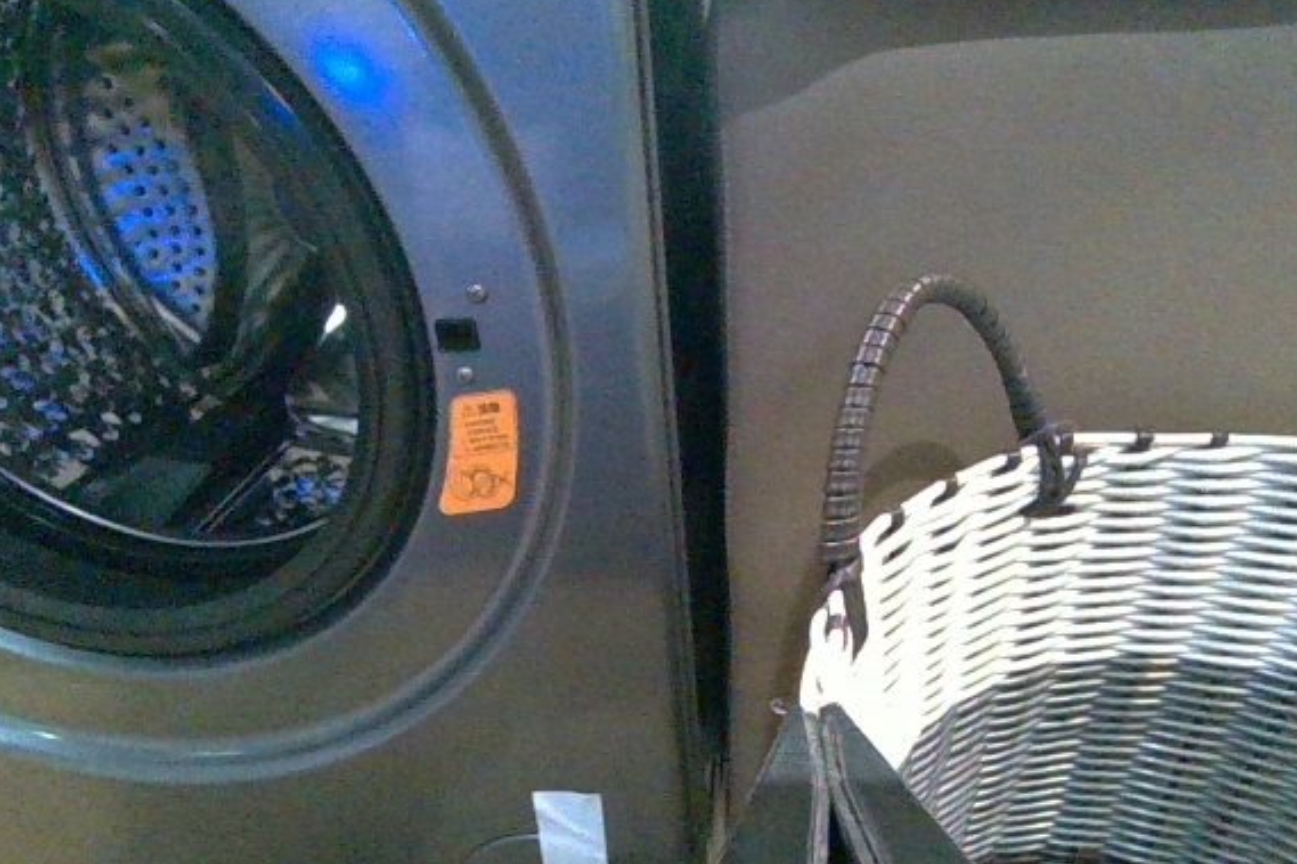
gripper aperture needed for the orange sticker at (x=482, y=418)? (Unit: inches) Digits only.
1.2

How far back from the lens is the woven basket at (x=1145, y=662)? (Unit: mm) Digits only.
432

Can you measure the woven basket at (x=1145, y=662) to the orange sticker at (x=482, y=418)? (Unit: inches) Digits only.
13.1

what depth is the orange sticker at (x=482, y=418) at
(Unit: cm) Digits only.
41.1

